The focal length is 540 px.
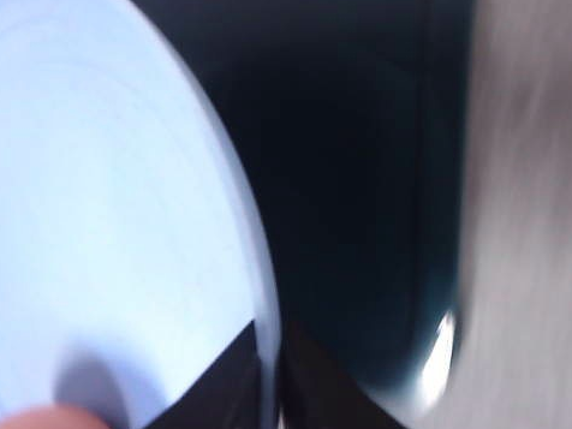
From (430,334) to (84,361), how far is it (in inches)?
4.41

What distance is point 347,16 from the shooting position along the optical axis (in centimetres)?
17.4

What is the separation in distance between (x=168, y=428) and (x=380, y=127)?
0.395ft

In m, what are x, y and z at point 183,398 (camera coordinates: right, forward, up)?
(-0.016, 0.086, -0.029)

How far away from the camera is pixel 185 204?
140mm

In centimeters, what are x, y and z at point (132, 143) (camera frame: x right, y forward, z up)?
(-4.2, 14.9, 2.0)

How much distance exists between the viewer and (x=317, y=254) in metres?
0.19

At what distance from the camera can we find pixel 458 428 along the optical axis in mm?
175

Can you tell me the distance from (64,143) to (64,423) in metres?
0.09

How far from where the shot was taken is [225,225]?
131 millimetres

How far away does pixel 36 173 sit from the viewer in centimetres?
18.1

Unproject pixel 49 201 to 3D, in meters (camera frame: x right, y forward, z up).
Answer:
(-0.079, 0.180, 0.004)

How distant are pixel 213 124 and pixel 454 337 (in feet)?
0.37

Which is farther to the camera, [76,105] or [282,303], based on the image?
[282,303]

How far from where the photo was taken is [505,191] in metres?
0.16

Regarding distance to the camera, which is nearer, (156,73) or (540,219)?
(156,73)

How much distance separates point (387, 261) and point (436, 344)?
0.096 ft

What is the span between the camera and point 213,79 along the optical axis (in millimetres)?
203

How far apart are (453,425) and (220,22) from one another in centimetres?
15.9

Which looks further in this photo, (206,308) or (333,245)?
(333,245)

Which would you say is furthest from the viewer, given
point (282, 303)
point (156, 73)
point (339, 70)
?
point (282, 303)

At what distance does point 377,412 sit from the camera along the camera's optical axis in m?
0.08

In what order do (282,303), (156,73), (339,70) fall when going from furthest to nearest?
1. (282,303)
2. (339,70)
3. (156,73)
